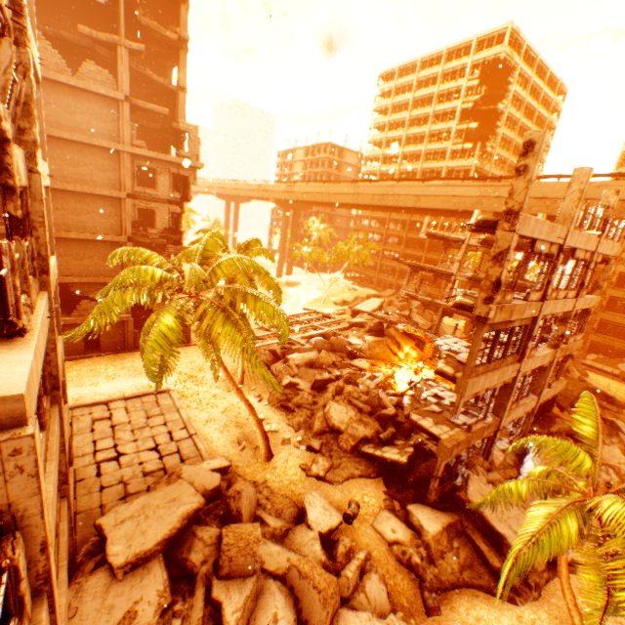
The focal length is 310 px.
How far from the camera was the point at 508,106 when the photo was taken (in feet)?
161

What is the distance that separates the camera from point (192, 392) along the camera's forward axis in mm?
21172

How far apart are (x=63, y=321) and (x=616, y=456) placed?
36.5 m

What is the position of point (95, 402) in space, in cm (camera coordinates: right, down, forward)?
(-1259, 523, 1811)

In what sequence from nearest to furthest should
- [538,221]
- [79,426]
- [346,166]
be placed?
1. [538,221]
2. [79,426]
3. [346,166]

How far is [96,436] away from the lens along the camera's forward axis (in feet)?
51.9

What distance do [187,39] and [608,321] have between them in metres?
54.1

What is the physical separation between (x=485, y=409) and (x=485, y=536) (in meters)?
5.01

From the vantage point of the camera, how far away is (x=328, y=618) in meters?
8.74

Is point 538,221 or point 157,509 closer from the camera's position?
point 157,509

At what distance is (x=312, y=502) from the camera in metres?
13.1

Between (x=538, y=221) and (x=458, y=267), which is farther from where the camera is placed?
(x=458, y=267)

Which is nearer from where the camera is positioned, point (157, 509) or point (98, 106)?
point (157, 509)

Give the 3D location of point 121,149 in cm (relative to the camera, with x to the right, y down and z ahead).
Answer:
(-1319, -1124, 2159)

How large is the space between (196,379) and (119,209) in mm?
13708

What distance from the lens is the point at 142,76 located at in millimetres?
24531

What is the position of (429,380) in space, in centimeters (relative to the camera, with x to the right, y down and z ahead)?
(700, 407, 1875)

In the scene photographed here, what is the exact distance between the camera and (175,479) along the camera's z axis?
12.8 metres

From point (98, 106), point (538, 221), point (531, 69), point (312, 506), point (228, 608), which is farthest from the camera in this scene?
point (531, 69)

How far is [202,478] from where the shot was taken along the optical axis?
1299 cm

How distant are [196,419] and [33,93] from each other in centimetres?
1631

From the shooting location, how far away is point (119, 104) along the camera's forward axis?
21.0 m

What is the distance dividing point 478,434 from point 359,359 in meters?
13.9
